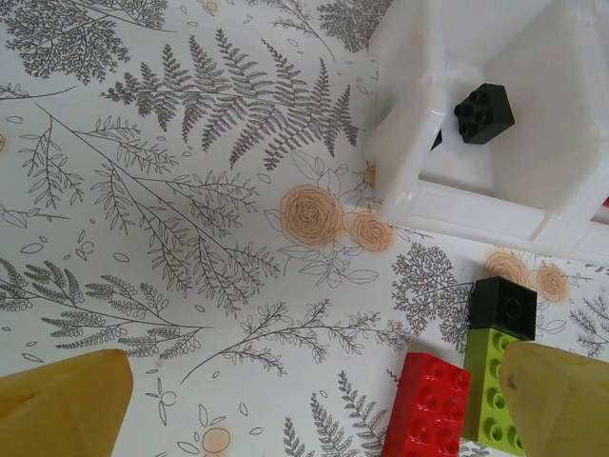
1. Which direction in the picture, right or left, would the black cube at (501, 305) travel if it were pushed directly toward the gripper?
left
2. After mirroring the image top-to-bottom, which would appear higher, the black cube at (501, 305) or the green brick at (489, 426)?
the green brick
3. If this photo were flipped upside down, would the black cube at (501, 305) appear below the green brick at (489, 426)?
yes
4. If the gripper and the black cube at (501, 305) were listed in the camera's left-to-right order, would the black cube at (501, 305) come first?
no
